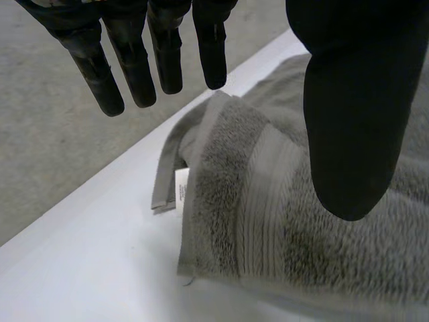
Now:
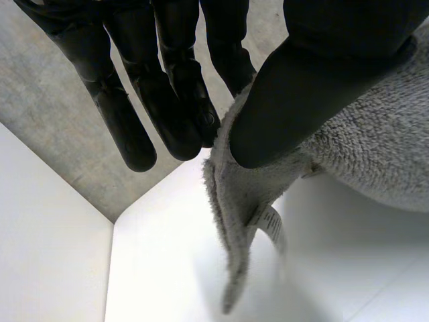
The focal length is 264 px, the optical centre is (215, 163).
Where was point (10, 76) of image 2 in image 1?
out of view
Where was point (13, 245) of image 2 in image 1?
out of view
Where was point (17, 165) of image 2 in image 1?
out of view
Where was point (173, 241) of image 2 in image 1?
out of view
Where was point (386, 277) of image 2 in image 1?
out of view
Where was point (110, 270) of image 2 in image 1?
out of view
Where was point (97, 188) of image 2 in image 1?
out of view
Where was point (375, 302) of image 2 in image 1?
out of view
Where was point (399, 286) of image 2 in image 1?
out of view
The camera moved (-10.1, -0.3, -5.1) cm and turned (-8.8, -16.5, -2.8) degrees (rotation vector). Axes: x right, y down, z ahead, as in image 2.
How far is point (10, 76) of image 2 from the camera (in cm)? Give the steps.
Match in image 1: out of view, so can't triangulate
Depth: about 53.5 cm
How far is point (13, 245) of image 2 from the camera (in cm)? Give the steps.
Match in image 1: out of view, so can't triangulate
Depth: about 38.0 cm
